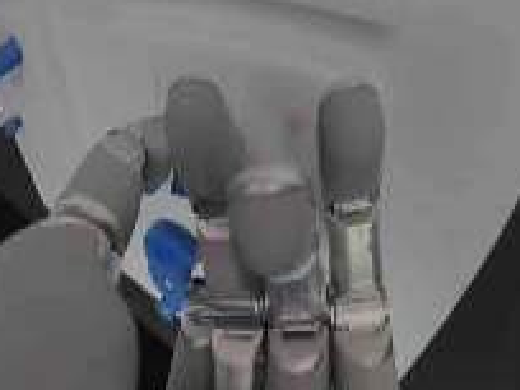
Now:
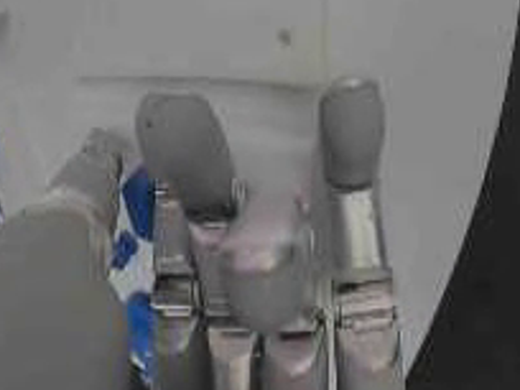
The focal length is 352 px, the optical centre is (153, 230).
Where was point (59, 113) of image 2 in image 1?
[99, 24]
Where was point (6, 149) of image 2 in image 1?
[33, 60]
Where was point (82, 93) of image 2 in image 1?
[128, 4]
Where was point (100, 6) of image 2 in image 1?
out of view
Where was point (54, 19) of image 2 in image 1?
out of view
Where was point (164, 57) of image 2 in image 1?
out of view
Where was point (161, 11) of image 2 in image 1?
out of view
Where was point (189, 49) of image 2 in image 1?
out of view
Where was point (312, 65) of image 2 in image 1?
[393, 7]
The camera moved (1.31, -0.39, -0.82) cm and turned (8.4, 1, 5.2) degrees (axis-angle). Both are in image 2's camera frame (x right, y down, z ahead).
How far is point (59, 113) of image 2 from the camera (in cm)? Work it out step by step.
Match in image 1: (99, 24)
Lens distortion: too large to triangulate
Estimated depth: about 16.9 cm
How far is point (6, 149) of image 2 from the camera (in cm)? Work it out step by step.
Match in image 1: (33, 60)
Lens distortion: too large to triangulate
Estimated depth: about 22.3 cm
